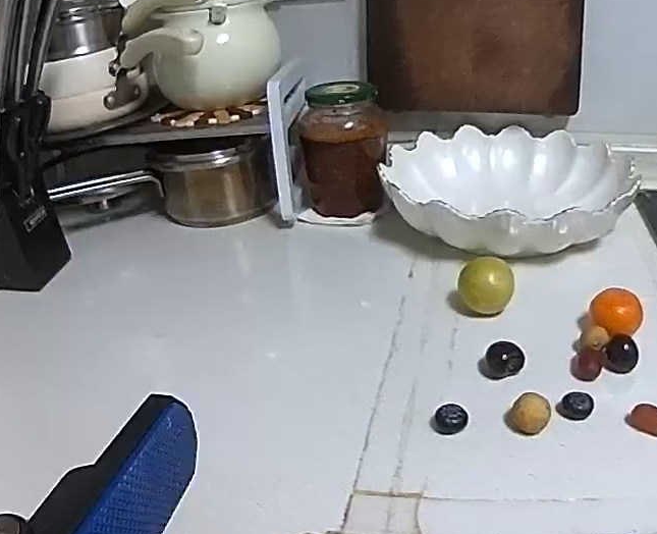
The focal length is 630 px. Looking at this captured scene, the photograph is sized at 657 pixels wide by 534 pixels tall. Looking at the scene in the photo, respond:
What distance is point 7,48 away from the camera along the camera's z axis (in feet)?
1.707

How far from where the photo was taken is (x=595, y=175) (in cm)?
68.7

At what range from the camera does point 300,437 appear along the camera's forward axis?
41.6cm

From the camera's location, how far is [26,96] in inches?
23.02

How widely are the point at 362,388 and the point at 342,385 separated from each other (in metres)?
0.015

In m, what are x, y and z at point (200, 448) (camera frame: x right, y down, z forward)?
(-0.091, 0.124, 0.414)

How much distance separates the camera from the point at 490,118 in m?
0.775

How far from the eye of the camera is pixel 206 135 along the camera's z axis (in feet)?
2.188

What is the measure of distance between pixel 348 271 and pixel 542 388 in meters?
0.246

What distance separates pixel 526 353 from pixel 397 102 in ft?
1.361

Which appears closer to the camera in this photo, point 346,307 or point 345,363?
point 345,363

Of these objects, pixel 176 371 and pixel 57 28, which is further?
pixel 57 28

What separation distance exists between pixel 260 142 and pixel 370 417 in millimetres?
394

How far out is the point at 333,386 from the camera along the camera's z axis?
46.2 cm

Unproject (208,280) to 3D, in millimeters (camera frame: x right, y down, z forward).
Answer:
(-123, 15, 631)

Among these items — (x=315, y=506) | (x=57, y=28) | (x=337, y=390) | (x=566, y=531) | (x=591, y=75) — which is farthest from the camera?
(x=591, y=75)

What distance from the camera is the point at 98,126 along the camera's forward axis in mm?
699

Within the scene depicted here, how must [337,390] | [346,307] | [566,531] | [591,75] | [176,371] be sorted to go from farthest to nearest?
[591,75] → [346,307] → [176,371] → [337,390] → [566,531]

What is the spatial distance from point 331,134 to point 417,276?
0.193m

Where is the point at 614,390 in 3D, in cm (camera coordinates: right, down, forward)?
(20.2, 9.3, 41.0)

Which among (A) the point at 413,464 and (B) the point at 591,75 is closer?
(A) the point at 413,464

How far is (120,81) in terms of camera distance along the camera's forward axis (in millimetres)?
708

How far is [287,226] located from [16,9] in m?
0.387
